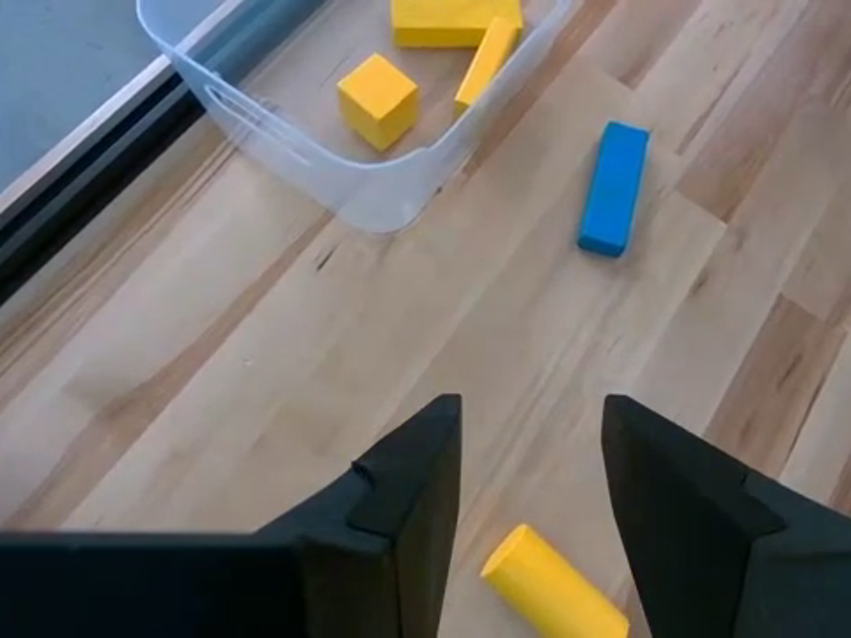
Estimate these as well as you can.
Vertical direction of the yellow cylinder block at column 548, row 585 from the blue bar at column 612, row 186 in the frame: down
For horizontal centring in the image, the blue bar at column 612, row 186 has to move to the left.
